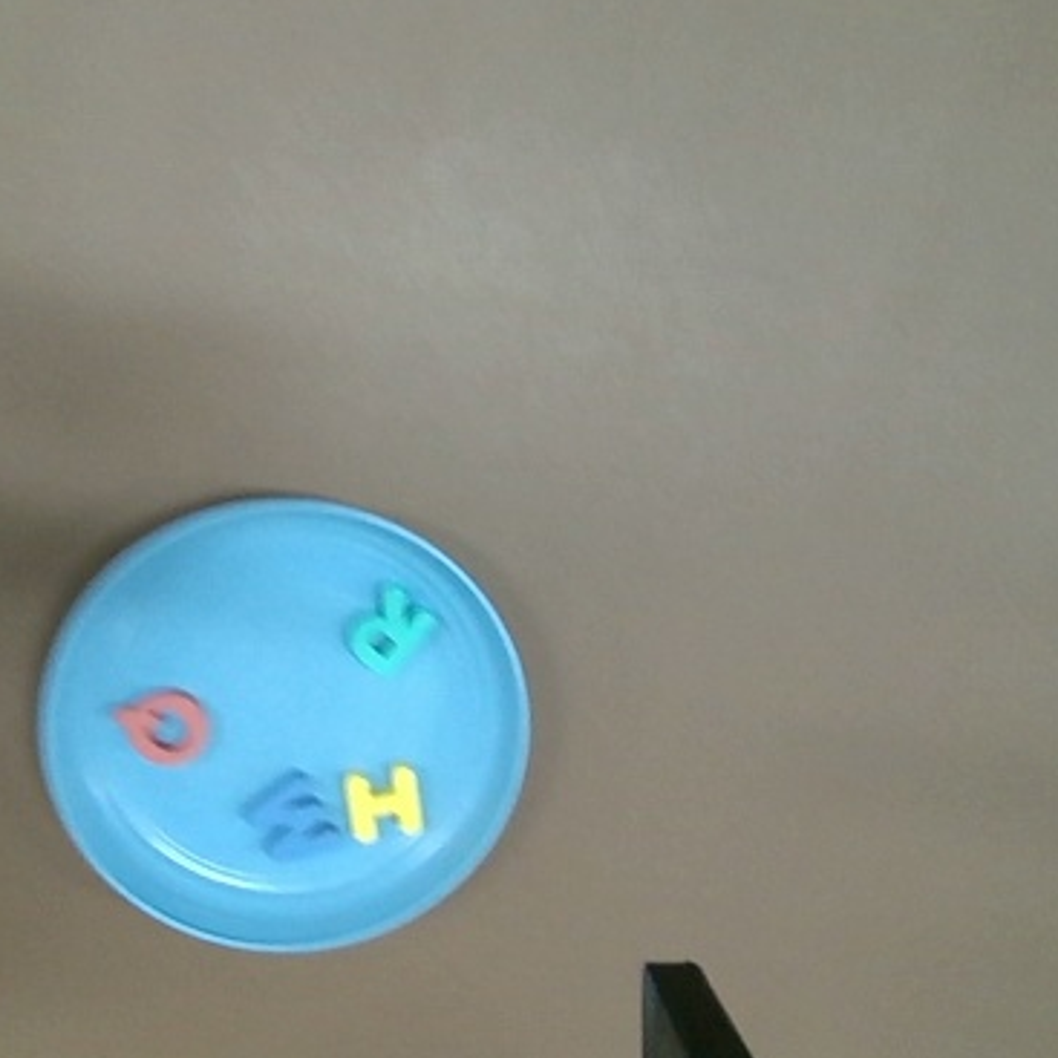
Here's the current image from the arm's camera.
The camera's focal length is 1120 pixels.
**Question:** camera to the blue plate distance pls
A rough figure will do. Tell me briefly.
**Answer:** Roughly 474 mm.

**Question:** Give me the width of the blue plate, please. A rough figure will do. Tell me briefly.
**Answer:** 197 mm wide.

